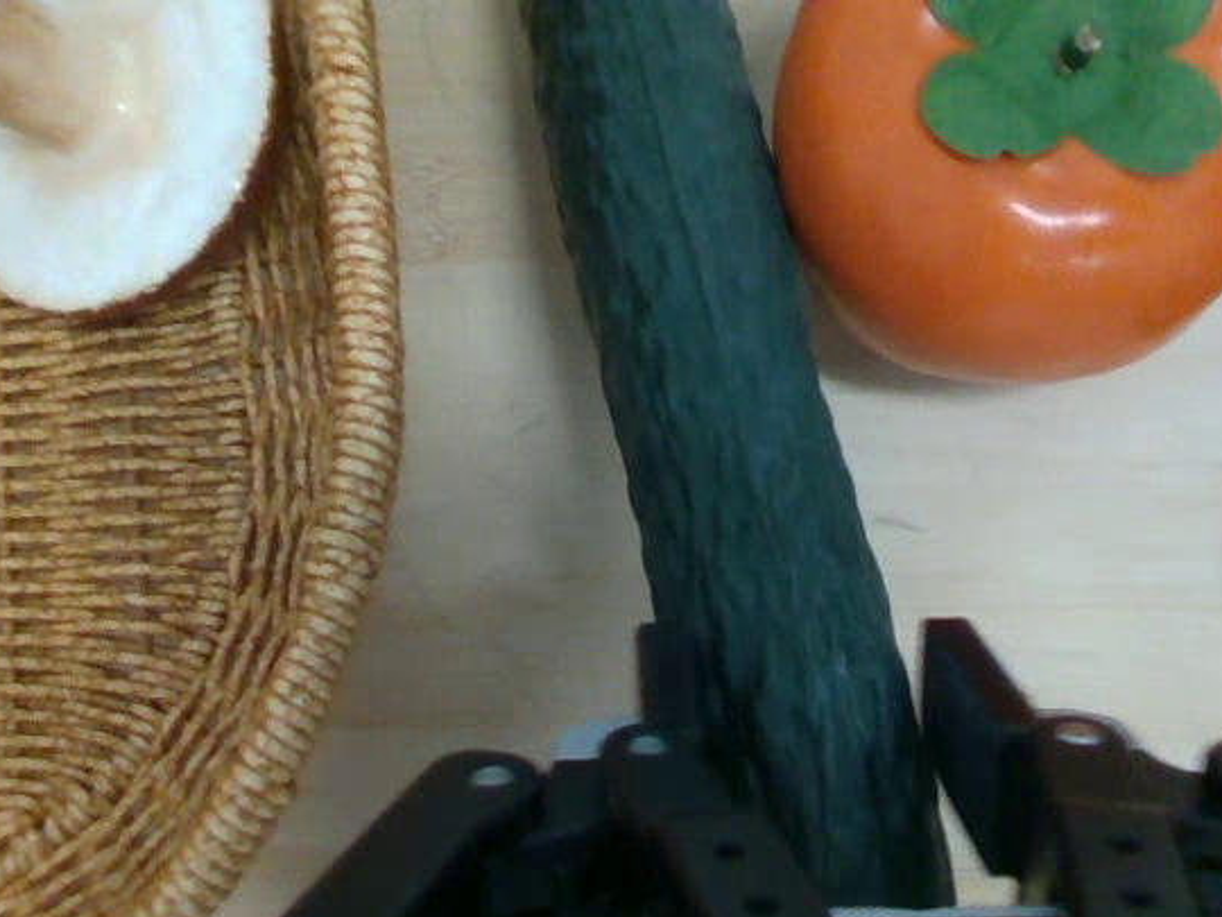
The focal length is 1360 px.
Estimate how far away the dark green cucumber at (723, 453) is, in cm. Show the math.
Real size: about 3.0 cm
Endpoints: (630, 478), (832, 426)
Size in pixels = sqrt((832 - 630)^2 + (478 - 426)^2) = 209 px
Depth = focal length * real size / size in pixels = 1360 * 3.0 / 209 = 19.5 cm
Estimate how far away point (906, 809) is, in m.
0.18
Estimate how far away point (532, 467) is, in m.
0.26
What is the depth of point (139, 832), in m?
0.26
